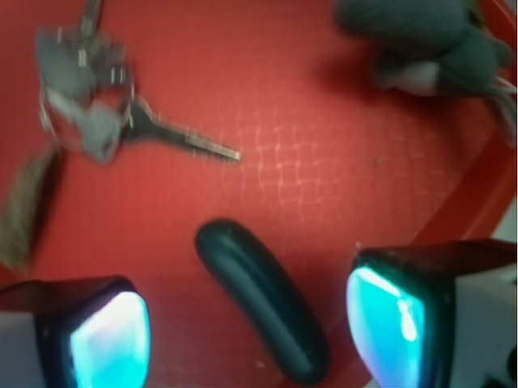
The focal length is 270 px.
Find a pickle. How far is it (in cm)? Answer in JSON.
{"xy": [263, 300], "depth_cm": 9.6}
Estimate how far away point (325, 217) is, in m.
0.12
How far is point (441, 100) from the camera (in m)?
0.12
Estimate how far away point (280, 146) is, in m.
0.12
